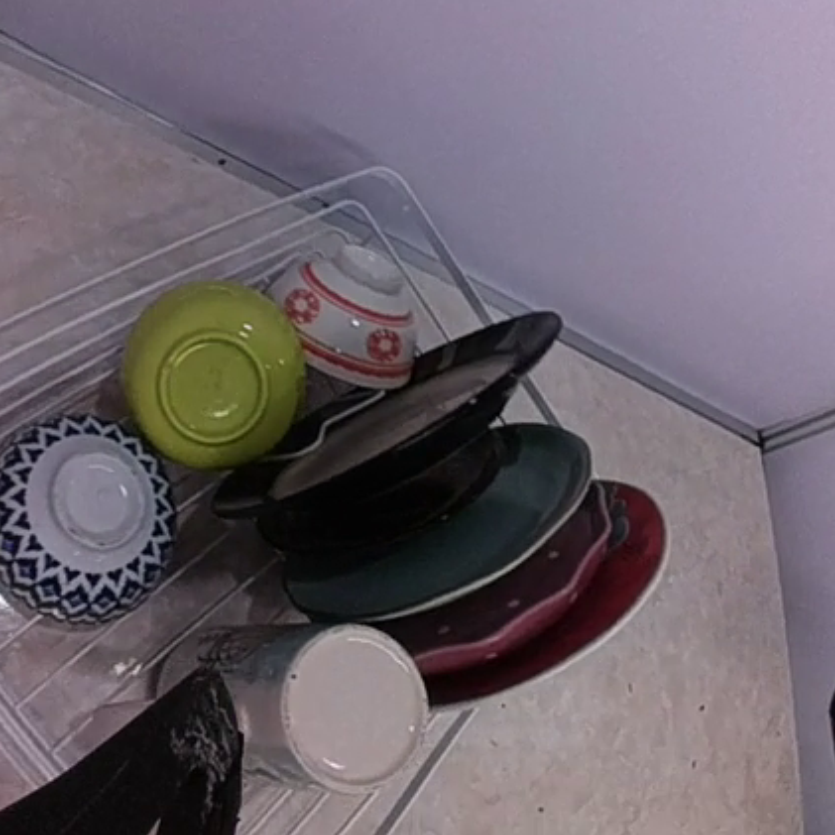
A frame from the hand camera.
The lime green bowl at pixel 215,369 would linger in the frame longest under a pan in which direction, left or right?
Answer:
Left
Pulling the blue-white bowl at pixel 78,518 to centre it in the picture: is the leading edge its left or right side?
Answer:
Right
